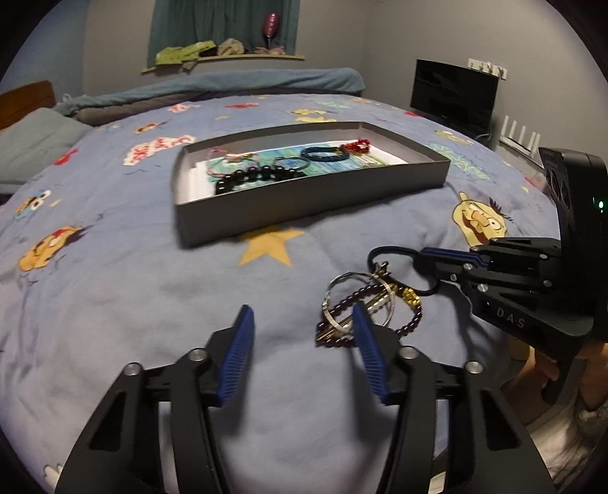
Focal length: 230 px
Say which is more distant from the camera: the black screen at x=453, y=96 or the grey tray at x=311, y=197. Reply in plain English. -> From the camera's viewpoint, the farther of the black screen at x=453, y=96 and the grey tray at x=311, y=197 is the black screen.
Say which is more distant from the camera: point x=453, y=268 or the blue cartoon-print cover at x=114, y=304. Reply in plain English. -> From the camera's viewpoint, the farther of point x=453, y=268 and the blue cartoon-print cover at x=114, y=304 is point x=453, y=268.
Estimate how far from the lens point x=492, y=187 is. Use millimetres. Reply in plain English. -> Seen from the camera, point x=492, y=187 lies at a depth of 307 mm.
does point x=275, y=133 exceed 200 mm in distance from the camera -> Yes
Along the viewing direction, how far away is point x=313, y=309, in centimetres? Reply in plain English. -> Point x=313, y=309 is at a depth of 14.1 cm.
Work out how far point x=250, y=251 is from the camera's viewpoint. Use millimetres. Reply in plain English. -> Measured from the camera, point x=250, y=251 is 160 mm away.
